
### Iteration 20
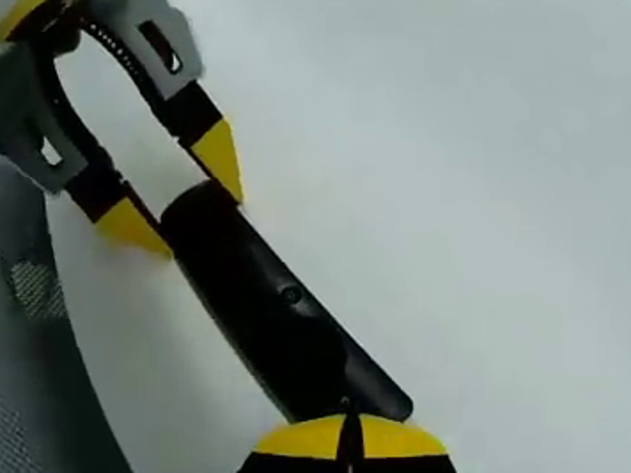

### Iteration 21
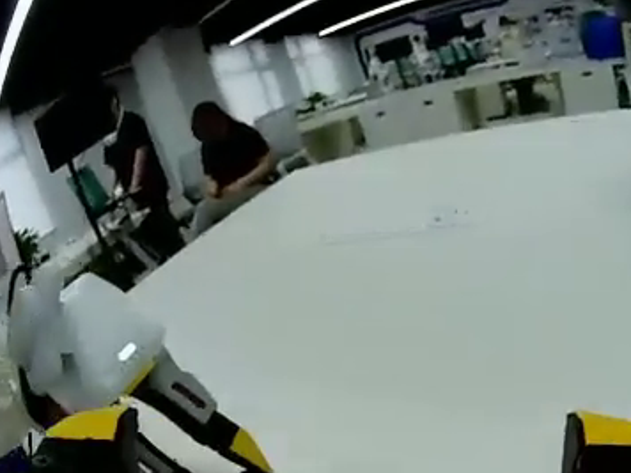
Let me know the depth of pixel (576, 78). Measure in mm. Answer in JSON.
{"result_mm": 1763}
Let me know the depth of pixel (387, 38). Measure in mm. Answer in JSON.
{"result_mm": 4642}
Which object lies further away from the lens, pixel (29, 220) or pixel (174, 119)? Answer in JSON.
{"result": "pixel (174, 119)"}
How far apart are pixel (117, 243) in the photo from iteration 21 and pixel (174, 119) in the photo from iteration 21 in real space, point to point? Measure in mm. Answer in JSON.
{"result_mm": 1872}
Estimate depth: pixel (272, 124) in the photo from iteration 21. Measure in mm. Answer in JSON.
{"result_mm": 2337}
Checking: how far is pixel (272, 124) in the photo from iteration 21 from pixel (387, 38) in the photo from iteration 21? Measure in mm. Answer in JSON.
{"result_mm": 3339}
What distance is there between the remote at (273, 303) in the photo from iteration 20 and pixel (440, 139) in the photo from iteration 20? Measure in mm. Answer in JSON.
{"result_mm": 126}
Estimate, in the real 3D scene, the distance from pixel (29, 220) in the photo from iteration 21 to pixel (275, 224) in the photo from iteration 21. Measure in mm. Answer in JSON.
{"result_mm": 3266}
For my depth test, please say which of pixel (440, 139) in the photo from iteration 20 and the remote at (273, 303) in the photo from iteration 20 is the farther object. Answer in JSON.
{"result": "pixel (440, 139) in the photo from iteration 20"}
